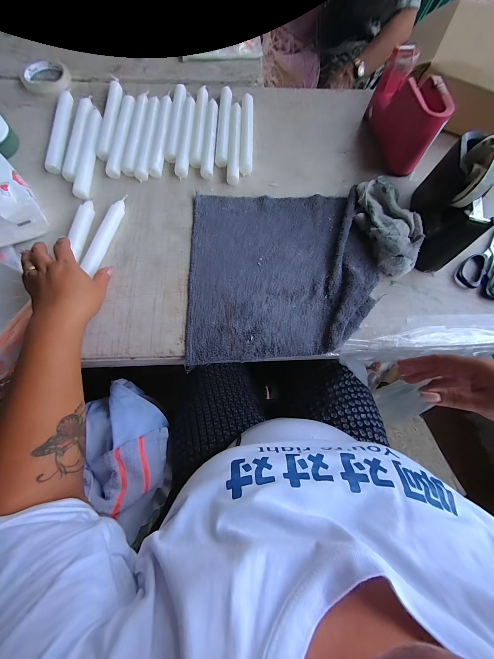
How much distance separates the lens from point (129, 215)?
16.24 inches

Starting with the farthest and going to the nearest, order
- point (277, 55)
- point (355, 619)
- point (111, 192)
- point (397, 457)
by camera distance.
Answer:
point (277, 55) > point (111, 192) > point (397, 457) > point (355, 619)

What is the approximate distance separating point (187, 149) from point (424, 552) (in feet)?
1.969

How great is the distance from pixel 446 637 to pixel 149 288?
0.417 meters

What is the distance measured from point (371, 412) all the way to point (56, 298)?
515 mm

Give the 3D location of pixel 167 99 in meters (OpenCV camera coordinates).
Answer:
(-0.157, -0.453, 0.485)

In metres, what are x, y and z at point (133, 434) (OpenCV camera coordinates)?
(-0.198, 0.183, 0.429)

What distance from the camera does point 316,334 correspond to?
1.175 ft

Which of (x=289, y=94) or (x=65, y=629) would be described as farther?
(x=289, y=94)

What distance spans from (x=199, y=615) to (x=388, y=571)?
11.3 cm

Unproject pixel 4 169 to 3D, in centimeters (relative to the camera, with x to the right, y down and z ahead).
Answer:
(-35.9, -23.6, 36.3)

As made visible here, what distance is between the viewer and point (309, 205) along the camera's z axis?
17.13 inches

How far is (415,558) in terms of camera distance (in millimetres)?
168

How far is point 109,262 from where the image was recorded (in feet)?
1.251

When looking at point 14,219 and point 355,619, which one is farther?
point 14,219

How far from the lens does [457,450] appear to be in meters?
0.538

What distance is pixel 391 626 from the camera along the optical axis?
0.138 meters

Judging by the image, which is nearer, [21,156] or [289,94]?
[21,156]

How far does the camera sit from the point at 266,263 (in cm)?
39.2

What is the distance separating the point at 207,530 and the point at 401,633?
0.130 m

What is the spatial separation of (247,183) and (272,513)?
484 millimetres

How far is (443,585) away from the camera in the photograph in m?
0.154

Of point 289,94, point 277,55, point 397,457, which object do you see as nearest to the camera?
point 397,457
